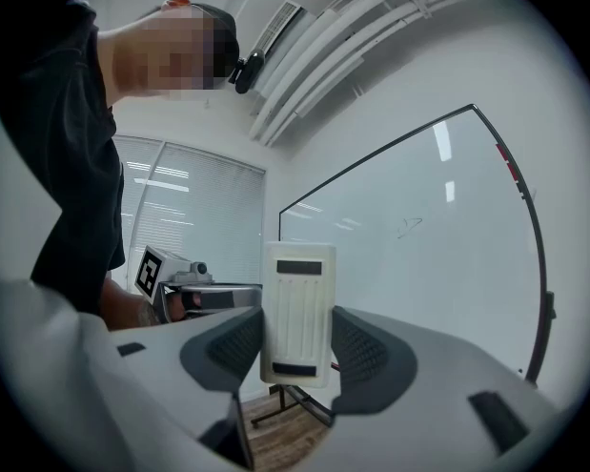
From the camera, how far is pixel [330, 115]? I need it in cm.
About 117.6 cm
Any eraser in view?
Yep
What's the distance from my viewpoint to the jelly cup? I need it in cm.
I can't spot any jelly cup.
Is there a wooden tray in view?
Nope
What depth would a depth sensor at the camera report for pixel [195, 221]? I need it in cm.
About 107.0 cm
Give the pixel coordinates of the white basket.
I'd need a view that shows the white basket, and this one doesn't.
